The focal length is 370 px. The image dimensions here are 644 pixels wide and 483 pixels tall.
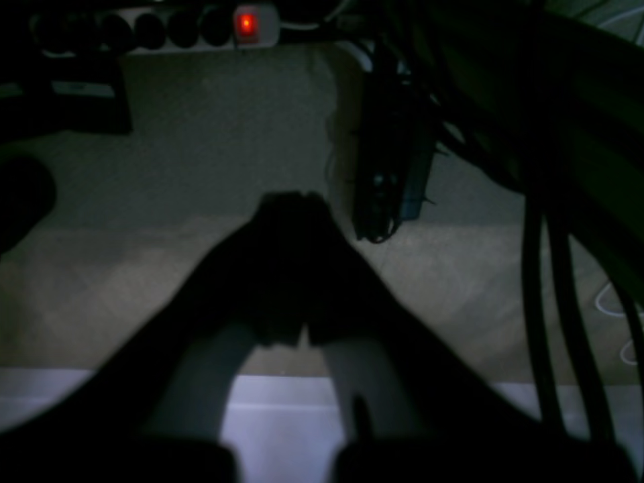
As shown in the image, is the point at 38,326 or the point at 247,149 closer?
the point at 247,149

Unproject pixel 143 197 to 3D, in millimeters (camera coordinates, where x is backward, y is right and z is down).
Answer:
(-721, -369, -91)

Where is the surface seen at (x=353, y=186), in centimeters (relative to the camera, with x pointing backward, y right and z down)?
(-72.3, 5.9, -10.8)

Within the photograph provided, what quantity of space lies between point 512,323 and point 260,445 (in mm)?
740

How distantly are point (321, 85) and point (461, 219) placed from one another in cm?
41.7

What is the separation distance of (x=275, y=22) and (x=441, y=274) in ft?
2.217

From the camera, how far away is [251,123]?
639mm

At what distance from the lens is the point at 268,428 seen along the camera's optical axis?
968mm

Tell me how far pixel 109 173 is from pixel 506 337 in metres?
1.074

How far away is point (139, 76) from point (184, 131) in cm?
11.2

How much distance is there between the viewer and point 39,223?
0.750 meters

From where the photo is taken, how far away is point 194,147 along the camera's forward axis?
2.171 feet

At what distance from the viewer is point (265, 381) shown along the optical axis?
3.389 feet

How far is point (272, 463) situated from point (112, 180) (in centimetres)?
78.9

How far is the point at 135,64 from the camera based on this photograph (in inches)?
22.34

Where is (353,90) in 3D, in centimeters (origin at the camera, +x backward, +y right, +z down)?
(-61.3, 5.1, -25.0)

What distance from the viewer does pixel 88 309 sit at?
925 mm

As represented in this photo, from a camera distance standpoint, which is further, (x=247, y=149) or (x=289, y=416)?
(x=289, y=416)

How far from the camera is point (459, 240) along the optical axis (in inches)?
33.27

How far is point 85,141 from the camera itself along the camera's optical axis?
64.1cm

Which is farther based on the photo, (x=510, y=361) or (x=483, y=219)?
(x=510, y=361)
